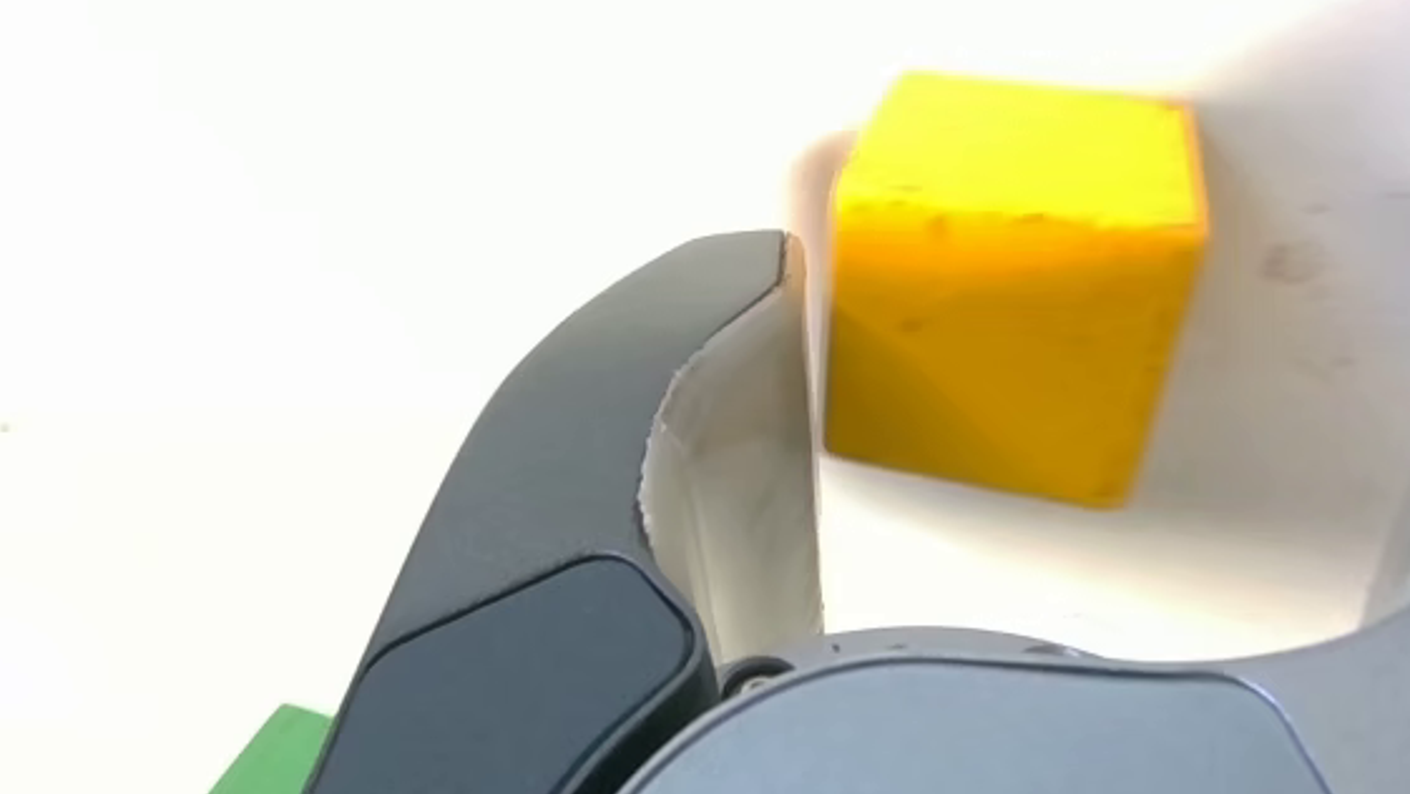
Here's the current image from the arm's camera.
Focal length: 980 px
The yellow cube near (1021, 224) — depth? around 10.6 centimeters
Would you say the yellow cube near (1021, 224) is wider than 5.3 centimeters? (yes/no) no
